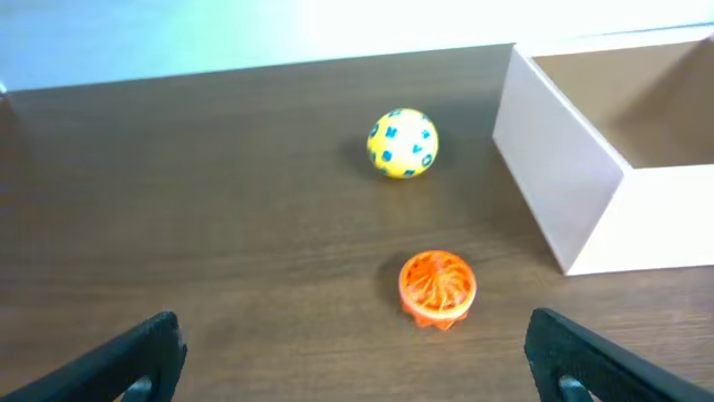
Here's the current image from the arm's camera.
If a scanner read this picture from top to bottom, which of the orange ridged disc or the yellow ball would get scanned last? the orange ridged disc
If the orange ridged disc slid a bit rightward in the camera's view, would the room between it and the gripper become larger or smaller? larger
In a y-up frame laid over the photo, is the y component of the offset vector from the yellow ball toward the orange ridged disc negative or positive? negative
